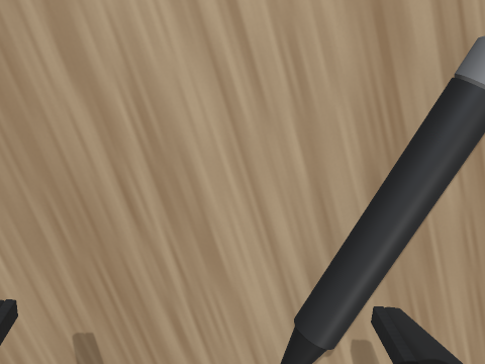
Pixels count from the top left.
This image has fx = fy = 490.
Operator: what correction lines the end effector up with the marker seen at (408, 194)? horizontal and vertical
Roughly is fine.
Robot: To center the marker seen at (408, 194) on the tool axis, the gripper moves 6 cm to the right and 2 cm up.
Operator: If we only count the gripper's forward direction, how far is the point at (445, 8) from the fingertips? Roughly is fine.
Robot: The approach-axis offset between the TCP and the point at (445, 8) is 4 cm.
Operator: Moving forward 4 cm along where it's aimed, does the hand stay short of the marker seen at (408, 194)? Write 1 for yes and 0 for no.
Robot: 0
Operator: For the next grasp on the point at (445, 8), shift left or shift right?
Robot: For alignment with the point at (445, 8), the direction of travel is right.
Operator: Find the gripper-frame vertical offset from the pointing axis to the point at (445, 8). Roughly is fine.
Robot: In the gripper frame, the point at (445, 8)'s up/down displacement from the approach line is 7 cm up.
